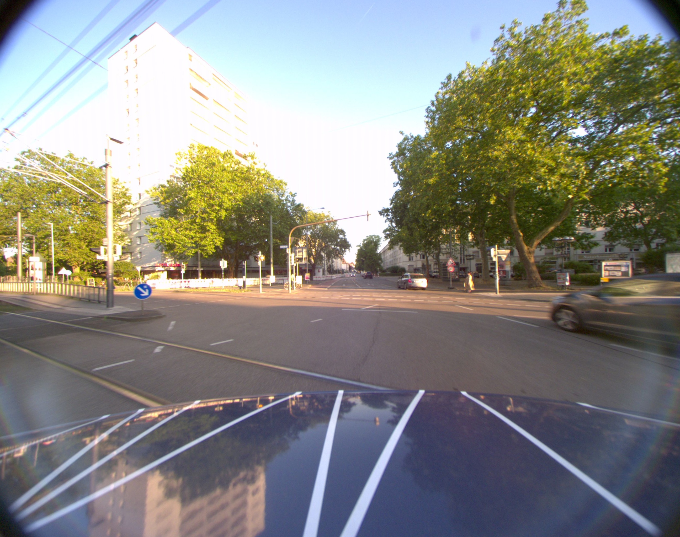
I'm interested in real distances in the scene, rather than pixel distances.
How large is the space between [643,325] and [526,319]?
4.10 meters

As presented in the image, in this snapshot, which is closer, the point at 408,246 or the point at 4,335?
the point at 4,335

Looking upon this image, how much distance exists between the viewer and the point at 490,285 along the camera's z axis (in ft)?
86.0

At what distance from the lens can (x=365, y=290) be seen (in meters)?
22.2

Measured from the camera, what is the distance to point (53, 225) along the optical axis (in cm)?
3456

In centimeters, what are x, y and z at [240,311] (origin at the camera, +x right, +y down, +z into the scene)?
(-449, 178, 1065)

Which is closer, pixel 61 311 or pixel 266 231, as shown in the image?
pixel 61 311

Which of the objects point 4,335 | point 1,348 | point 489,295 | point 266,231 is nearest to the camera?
point 1,348

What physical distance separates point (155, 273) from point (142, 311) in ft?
108

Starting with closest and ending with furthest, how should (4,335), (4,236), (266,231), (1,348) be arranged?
(1,348), (4,335), (266,231), (4,236)

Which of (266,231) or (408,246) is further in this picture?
(408,246)

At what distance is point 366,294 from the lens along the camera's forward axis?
18490 mm

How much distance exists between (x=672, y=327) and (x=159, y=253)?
5352 cm

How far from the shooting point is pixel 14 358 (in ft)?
16.8

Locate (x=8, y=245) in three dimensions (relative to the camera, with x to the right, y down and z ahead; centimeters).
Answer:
(-5455, -423, 3917)

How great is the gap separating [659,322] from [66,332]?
14340 millimetres

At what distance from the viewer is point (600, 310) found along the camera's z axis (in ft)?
16.6

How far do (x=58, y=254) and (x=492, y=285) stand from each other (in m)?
62.6

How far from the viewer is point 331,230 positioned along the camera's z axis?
64.8 meters

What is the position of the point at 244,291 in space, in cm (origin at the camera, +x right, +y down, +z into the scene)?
(-882, 190, 2177)

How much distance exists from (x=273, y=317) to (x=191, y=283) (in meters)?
32.2

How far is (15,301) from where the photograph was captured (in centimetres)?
1423

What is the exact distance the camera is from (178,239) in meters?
29.4
